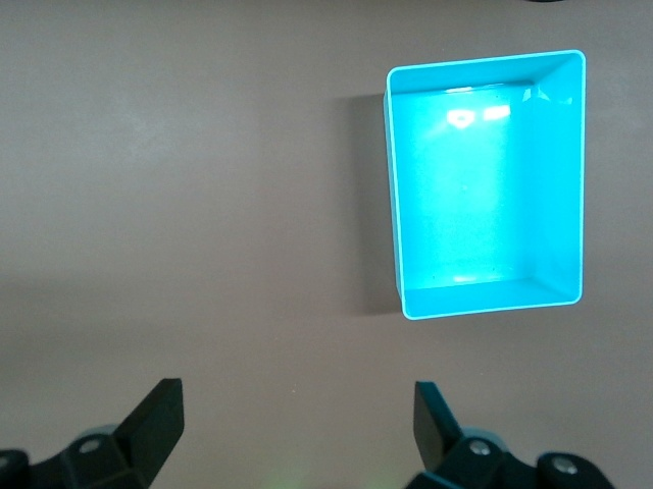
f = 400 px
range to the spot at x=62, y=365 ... 64cm
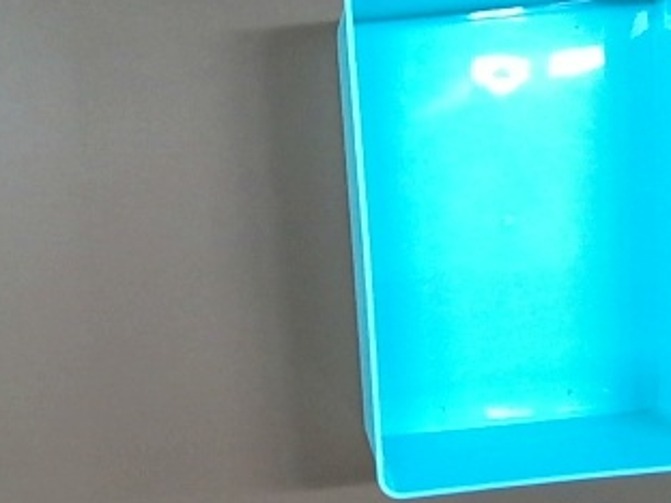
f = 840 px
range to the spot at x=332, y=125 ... 60cm
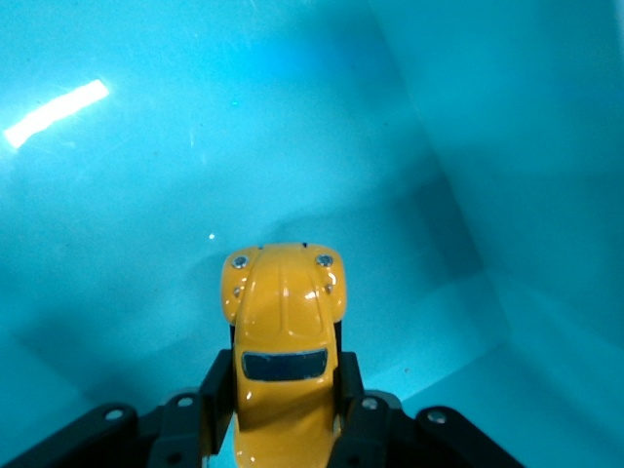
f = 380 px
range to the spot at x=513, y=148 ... 12cm
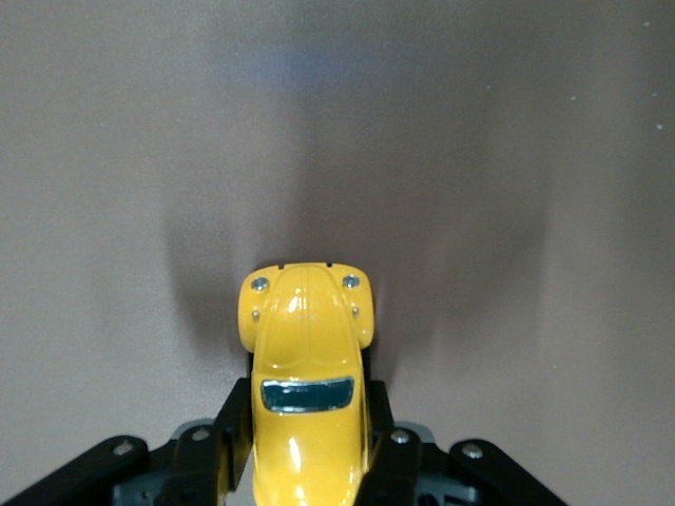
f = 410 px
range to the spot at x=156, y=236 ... 15cm
